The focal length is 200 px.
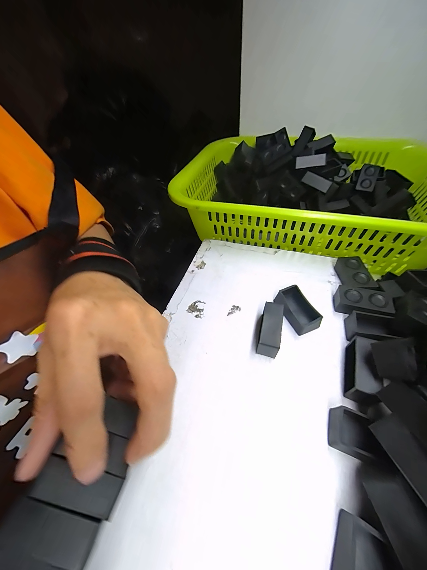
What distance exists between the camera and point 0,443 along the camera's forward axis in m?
0.168

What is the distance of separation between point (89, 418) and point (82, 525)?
0.168 feet

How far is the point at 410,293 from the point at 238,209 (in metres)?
0.175

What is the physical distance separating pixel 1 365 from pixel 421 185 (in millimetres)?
545

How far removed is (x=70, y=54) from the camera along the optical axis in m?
0.884

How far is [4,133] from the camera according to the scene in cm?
16.1

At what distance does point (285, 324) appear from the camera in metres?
0.187

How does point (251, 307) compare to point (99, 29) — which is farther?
point (99, 29)

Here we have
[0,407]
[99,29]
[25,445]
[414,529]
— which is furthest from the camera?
[99,29]

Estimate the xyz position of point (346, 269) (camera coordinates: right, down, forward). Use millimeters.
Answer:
(140, -16, 210)

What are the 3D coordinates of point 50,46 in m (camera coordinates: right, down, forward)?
(-0.722, -1.054, 0.883)

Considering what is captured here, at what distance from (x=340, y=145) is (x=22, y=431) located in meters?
0.571

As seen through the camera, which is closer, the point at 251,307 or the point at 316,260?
the point at 251,307

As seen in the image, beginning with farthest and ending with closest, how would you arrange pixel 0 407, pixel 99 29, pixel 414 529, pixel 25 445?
pixel 99 29 > pixel 25 445 > pixel 0 407 > pixel 414 529

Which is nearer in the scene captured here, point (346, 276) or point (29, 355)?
point (29, 355)

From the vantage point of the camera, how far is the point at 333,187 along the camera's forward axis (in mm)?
303

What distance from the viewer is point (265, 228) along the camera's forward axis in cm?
24.9

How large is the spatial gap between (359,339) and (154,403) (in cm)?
15.1

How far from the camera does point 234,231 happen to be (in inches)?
10.48

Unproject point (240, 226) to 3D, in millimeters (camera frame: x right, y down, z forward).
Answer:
(35, -75, 255)

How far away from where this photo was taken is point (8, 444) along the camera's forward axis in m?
0.174

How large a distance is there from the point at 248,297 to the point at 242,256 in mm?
64

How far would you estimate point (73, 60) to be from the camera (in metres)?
0.898
